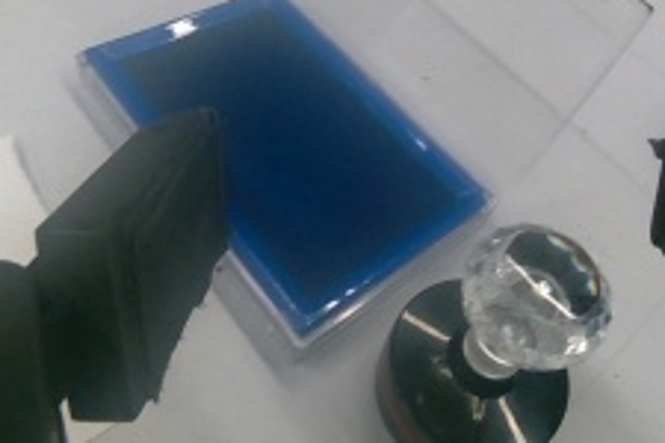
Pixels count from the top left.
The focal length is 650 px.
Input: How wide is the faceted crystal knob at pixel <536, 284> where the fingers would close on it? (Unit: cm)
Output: About 3.3 cm, judging by the image.
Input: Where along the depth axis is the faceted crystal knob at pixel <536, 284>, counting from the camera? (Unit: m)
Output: 0.140 m from the camera.
